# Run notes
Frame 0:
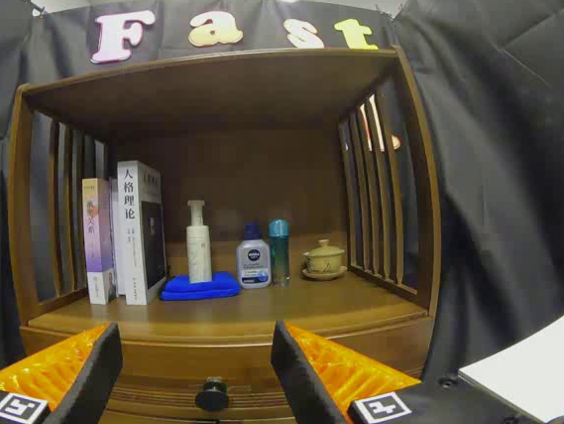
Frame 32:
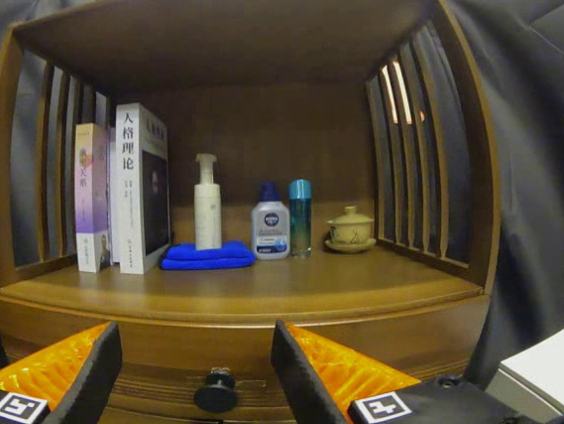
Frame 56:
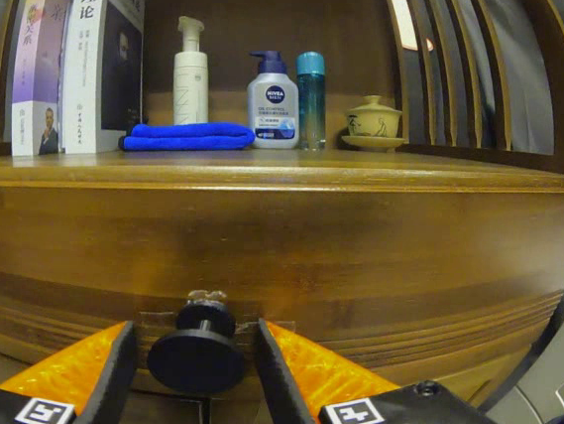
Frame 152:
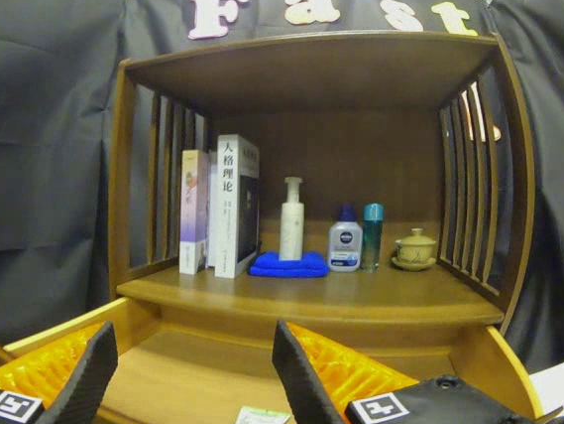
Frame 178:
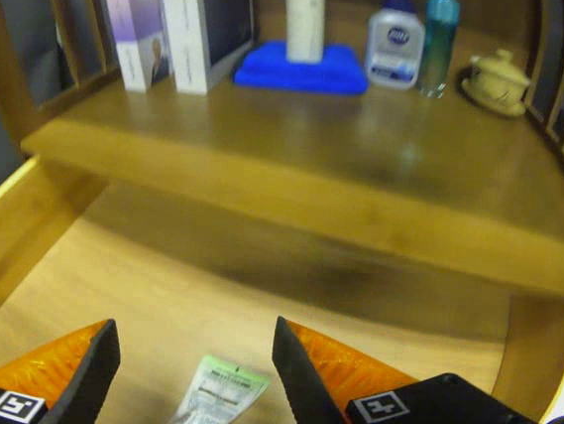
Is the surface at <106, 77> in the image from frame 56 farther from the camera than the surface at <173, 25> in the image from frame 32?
No

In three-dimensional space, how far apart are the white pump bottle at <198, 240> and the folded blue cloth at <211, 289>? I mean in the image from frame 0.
11.2 centimetres

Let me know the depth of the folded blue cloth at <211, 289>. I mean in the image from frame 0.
53.4 centimetres

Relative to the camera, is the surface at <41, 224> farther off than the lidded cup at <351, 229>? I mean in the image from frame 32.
No

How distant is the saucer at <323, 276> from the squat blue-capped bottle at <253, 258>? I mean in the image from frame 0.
14.4 centimetres

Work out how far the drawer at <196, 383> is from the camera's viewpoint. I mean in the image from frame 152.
35.6 centimetres

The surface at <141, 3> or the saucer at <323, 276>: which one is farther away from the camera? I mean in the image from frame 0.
The surface at <141, 3>

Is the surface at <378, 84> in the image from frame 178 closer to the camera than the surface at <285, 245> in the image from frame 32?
Yes

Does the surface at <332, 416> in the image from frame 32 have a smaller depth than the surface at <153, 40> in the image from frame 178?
Yes

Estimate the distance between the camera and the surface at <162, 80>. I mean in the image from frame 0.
40.5 centimetres

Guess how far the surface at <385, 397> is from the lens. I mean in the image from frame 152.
7.7 centimetres

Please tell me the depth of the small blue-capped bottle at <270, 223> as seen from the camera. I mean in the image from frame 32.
51.8 centimetres

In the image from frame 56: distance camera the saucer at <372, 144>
41.1 centimetres

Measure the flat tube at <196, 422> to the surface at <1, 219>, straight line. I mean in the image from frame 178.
25.3 centimetres

